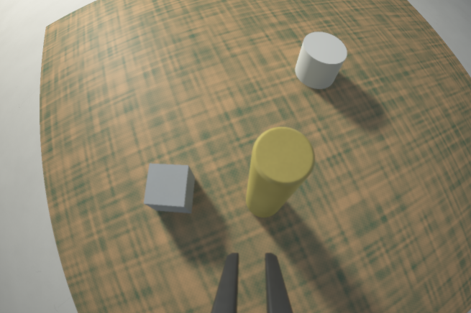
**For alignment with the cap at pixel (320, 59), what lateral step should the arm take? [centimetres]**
right 4.3 centimetres

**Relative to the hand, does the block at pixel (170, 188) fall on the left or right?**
left

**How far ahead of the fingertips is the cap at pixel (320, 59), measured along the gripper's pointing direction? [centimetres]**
10.5 centimetres

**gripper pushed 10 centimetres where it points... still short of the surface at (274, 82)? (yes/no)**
yes

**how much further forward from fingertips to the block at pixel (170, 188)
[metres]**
0.041 metres

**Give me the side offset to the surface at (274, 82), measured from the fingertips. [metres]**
right 0.016 metres

